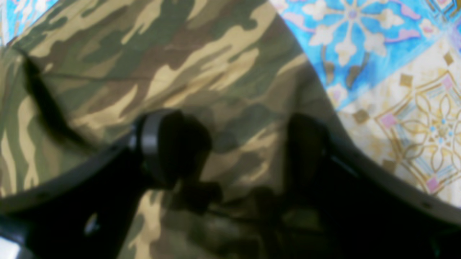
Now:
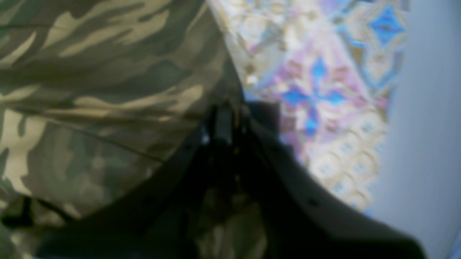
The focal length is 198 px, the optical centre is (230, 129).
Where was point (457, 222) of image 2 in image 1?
out of view
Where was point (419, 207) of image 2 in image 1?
out of view
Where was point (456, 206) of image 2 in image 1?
out of view
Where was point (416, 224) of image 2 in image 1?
out of view
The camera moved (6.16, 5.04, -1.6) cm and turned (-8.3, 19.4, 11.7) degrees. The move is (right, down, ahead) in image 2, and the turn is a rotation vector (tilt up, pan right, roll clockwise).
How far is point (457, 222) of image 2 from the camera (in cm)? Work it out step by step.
In image 1: out of view, so can't triangulate
Depth ≈ 24.5 cm
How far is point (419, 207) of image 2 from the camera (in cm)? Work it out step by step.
In image 1: out of view, so can't triangulate
Depth ≈ 22.6 cm
